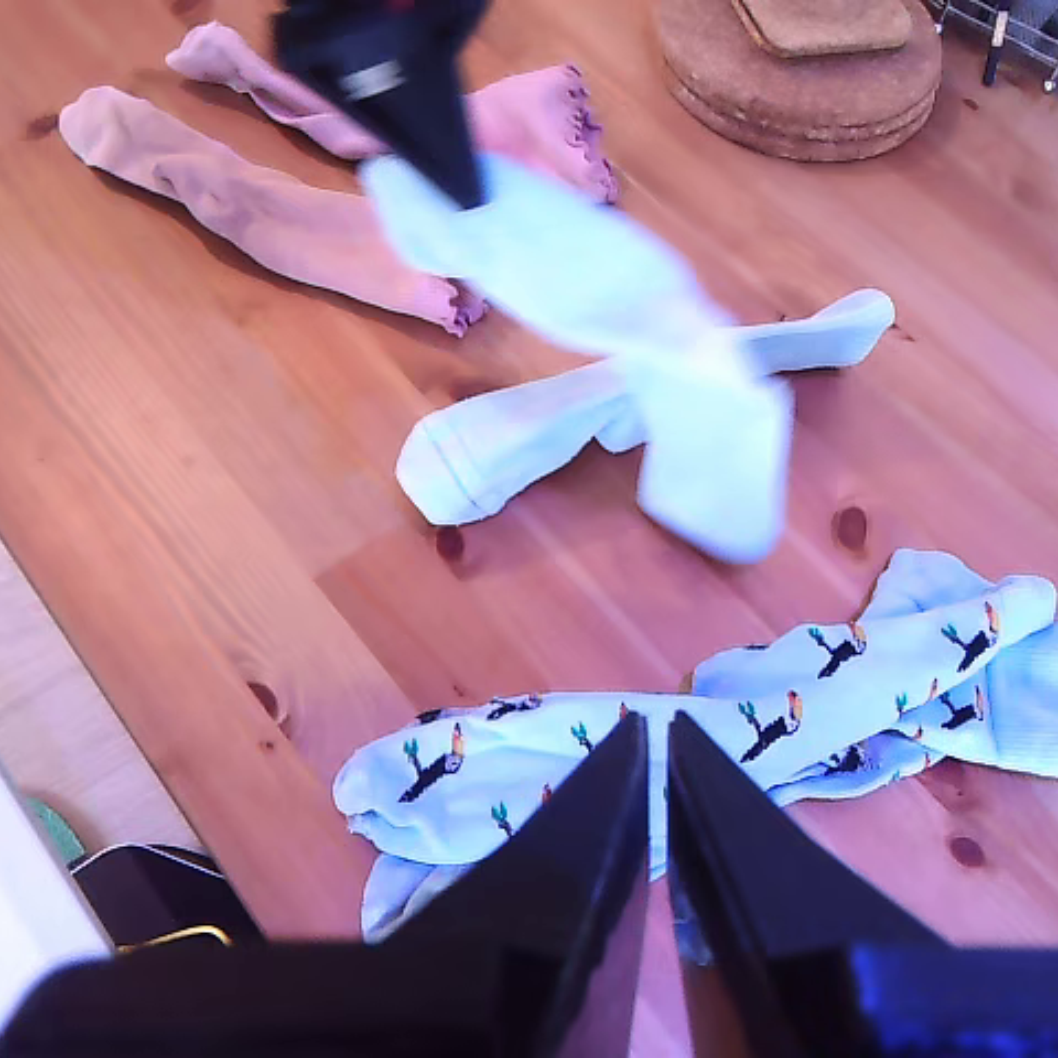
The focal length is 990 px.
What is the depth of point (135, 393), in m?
0.45
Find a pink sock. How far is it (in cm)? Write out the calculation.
Location: (314, 236)
Edge pixels: (60, 120), (484, 308)
Span in pixels = √((484 - 60)² + (308 - 120)²) = 464 px
Physical span ≈ 24.1 cm
Distance from the camera = focal length · physical span / span in pixels = 990 · 24.1 / 464 = 51.4 cm
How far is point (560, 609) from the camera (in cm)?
42.3
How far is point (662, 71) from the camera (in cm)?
62.4
